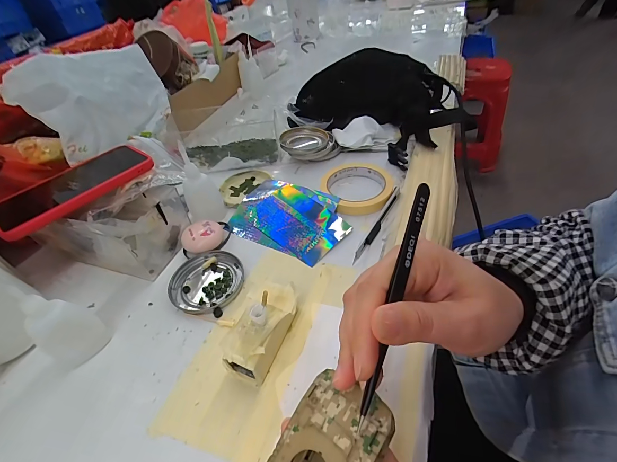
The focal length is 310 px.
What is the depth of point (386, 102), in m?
0.497
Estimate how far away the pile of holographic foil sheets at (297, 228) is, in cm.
39.4
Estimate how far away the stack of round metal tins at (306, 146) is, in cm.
50.5
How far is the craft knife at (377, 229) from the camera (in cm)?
37.3
